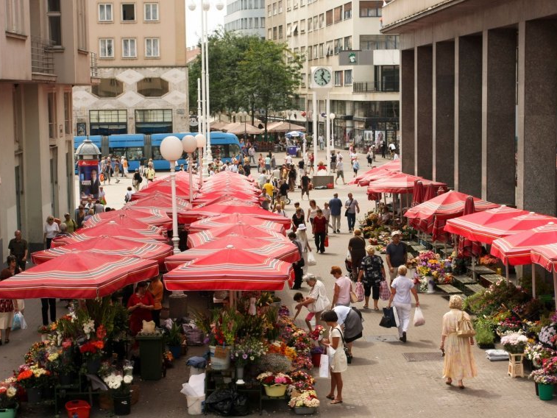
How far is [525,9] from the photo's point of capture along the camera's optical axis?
25330mm

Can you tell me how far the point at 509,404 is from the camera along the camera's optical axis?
49.6ft

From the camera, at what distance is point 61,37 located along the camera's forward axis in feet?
110

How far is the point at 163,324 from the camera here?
18.9 meters

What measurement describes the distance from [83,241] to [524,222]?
8647 millimetres

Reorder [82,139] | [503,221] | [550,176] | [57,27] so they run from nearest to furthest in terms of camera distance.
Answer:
[503,221]
[550,176]
[57,27]
[82,139]

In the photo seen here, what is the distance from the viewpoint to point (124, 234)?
68.3ft

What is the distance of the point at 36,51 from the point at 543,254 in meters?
19.3

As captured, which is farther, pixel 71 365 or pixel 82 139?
pixel 82 139

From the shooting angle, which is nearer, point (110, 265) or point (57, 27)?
point (110, 265)

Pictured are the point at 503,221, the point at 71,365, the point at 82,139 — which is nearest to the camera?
the point at 71,365

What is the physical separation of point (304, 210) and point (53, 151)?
1381 cm

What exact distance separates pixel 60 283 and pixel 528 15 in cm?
1462

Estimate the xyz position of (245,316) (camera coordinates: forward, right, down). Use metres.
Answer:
(15.86, -0.52, 1.67)

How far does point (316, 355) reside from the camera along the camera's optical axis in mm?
17598

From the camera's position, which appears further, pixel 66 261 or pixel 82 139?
pixel 82 139

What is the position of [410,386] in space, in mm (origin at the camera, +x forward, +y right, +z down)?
(16324, 2106, 2842)

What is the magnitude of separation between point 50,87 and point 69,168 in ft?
16.3

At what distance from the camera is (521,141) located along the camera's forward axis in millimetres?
25502

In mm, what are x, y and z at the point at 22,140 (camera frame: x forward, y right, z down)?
(32019, -8049, -2162)

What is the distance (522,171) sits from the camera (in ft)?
83.6

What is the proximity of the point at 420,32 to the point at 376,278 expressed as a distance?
17.6 metres

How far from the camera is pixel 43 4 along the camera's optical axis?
33.5 meters
